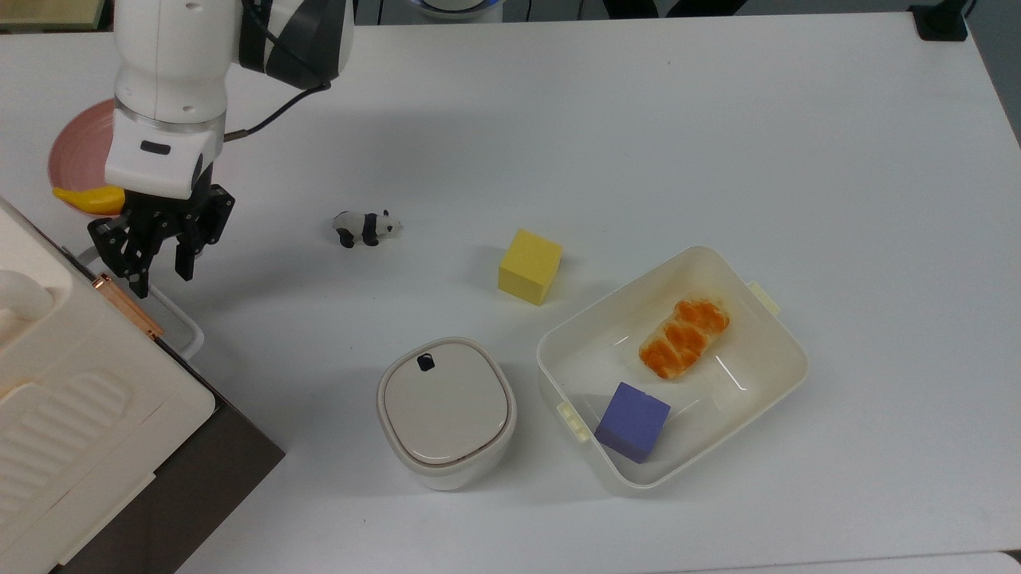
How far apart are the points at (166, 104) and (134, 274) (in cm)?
21.1
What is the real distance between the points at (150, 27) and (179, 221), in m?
0.22
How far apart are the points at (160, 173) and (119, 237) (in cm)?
13.0
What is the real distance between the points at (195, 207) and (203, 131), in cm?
9.2
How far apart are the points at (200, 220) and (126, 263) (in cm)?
9.4
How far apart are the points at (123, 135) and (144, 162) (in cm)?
3.0
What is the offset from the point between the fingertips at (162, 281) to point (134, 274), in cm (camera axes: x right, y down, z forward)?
-0.3, -0.7, -4.9
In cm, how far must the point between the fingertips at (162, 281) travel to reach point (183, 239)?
5.2
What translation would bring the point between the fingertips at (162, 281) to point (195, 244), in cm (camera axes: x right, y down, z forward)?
4.2, -3.8, -1.7
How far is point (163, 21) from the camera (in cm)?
51.7
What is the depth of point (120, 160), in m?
0.56
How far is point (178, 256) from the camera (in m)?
0.75
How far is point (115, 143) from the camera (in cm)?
56.2
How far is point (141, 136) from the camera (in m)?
0.57
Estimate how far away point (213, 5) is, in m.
0.53
